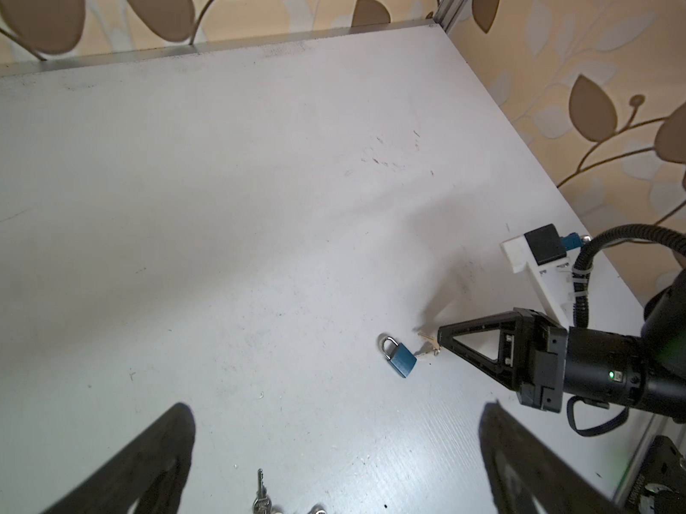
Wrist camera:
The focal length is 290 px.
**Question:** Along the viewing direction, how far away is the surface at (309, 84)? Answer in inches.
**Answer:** Roughly 16.2 in

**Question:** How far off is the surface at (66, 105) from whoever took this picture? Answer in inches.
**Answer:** Roughly 11.5 in

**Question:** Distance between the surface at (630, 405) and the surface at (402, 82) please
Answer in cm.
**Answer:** Roughly 47.7 cm

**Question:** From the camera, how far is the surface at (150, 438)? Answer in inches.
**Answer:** Roughly 3.0 in

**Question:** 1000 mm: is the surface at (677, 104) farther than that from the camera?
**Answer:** No

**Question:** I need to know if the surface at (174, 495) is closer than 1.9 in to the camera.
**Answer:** No

